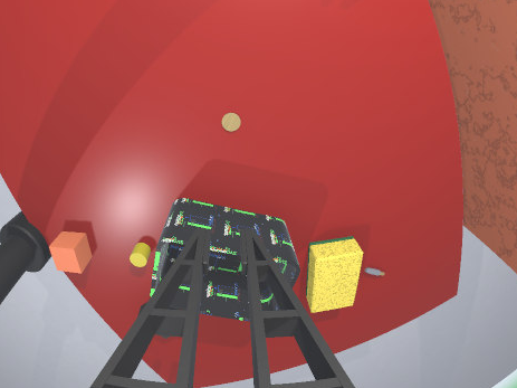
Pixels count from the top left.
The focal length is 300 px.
| the sponge @ (333,273) left/right of gripper | right |
| nearer jaws the bin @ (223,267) vs the plug | the bin |
| fingertip centering move for the coin @ (231,122) | 0.6 cm to the right and 0.3 cm up |
| the spot at pixel (96,294) sideways correction | 20.4 cm to the left |
| fingertip move to the cap @ (140,255) | 10.7 cm to the left, 15.9 cm down and 17.8 cm forward |
| the block @ (70,252) offset left or right of the gripper | 19.9 cm to the left |
| alignment offset from the tool axis to the spot at pixel (342,16) | 12.7 cm to the right and 12.7 cm up |
| forward distance from the fingertips along the approach axis to the sponge @ (333,273) | 16.1 cm |
